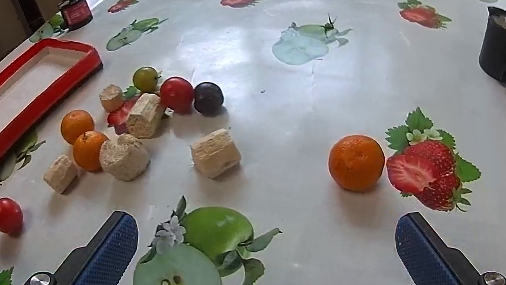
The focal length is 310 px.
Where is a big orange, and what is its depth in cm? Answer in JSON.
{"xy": [356, 160], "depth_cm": 18.4}
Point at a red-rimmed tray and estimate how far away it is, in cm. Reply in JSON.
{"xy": [50, 69], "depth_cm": 39.3}
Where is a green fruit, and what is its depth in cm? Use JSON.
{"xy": [179, 284], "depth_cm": 16.7}
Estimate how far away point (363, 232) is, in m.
0.177
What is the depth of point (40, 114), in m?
0.295
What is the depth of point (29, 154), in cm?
26.7
